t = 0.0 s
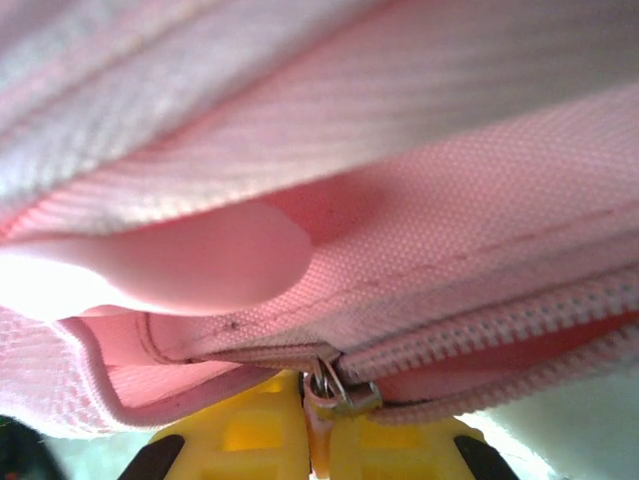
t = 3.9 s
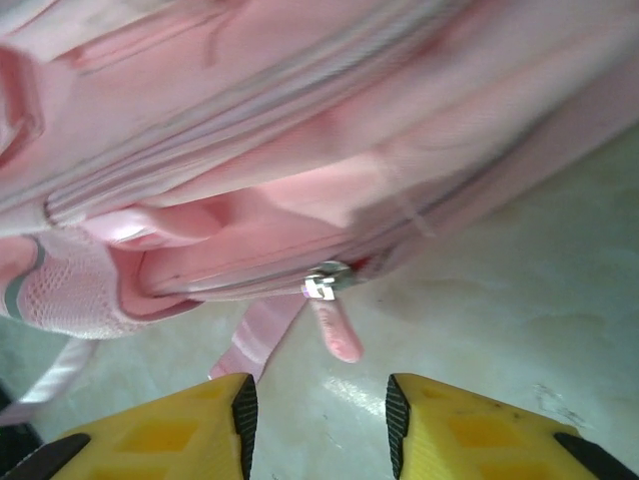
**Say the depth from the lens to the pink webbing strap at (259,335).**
Depth: 19.8 centimeters.

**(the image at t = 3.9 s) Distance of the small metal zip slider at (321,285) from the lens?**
The camera is 12.1 centimeters from the small metal zip slider at (321,285).

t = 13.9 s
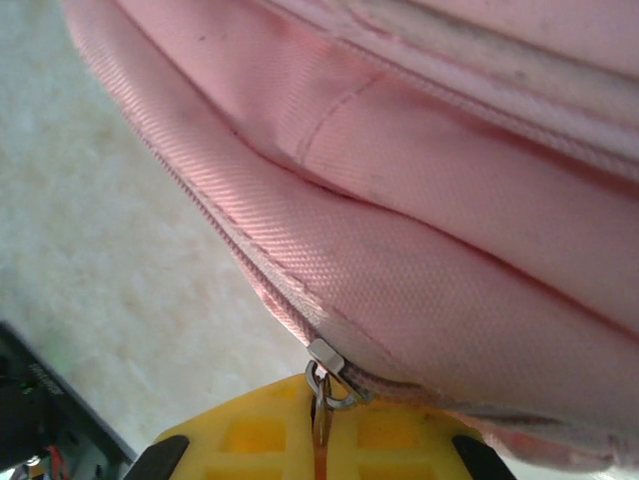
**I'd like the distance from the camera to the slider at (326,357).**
I'd say 8.3 centimeters.

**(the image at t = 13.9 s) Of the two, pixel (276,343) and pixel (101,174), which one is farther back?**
Pixel (101,174), it's more distant.

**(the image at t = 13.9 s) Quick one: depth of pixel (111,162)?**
That's 25.5 centimeters.

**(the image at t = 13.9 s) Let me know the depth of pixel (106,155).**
Its depth is about 25.7 centimeters.

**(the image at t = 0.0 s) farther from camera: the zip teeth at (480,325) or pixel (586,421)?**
Pixel (586,421), it's more distant.

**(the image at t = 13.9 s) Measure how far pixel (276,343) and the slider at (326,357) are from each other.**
Just about 11.9 centimeters.

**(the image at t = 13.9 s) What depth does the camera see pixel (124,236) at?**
Approximately 25.4 centimeters.

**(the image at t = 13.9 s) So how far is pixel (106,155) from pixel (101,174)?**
About 1.4 centimeters, straight-line.

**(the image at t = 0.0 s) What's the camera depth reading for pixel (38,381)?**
The depth is 6.6 centimeters.

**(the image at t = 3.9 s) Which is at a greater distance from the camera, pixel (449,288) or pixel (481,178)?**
That would be pixel (449,288).

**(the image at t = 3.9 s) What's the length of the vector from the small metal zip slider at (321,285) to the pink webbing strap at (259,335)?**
About 9.0 centimeters apart.

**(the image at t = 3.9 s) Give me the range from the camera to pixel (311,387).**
Around 18.0 centimeters.

